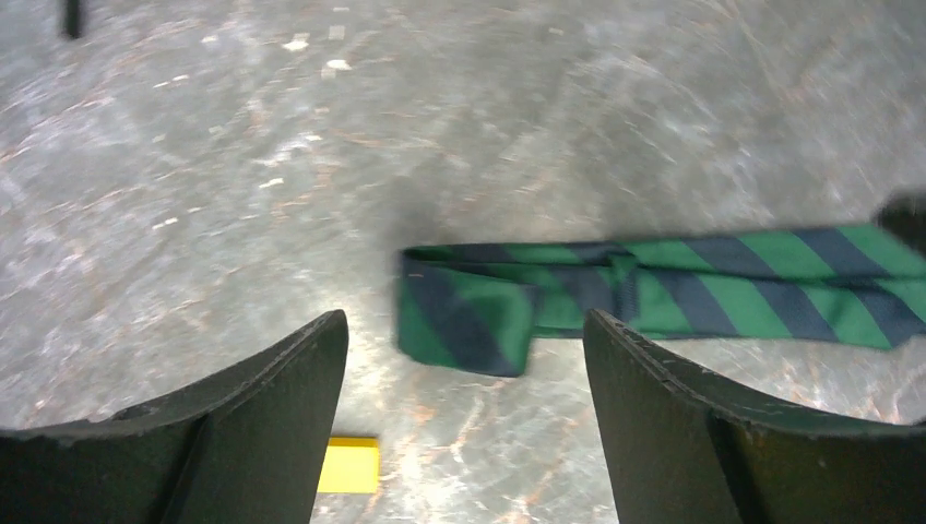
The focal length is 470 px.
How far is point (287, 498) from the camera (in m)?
0.101
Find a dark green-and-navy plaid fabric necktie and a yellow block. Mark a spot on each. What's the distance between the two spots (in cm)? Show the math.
Dark green-and-navy plaid fabric necktie: at (811, 284), depth ≈ 26.8 cm
Yellow block: at (352, 455), depth ≈ 25.2 cm
Gap across the image ≈ 27.4 cm
Depth gap = 26.8 − 25.2 = 1.6 cm
Straight-line distance = √(gap across the image² + depth gap²) = √(27.4² + 1.6²) = 27.4 cm
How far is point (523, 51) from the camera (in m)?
0.263
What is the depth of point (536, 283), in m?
0.257
